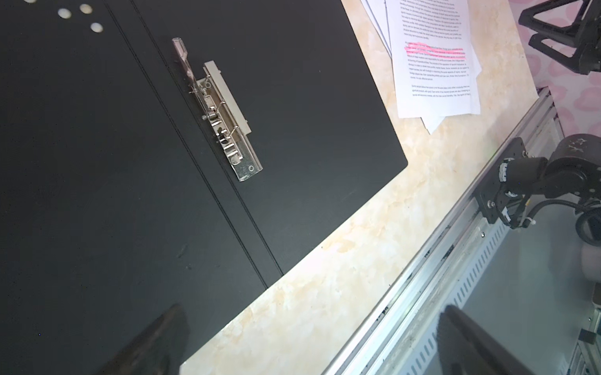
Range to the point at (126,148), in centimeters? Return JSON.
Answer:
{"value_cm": 22.9}
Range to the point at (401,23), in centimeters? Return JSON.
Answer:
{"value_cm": 38.2}
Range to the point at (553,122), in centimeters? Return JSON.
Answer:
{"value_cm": 61.4}
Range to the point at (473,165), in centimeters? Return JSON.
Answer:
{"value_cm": 46.0}
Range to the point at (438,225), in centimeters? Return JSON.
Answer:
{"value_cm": 41.1}
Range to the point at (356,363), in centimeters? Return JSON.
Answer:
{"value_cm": 33.2}
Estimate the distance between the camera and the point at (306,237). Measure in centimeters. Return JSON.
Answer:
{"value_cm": 30.3}
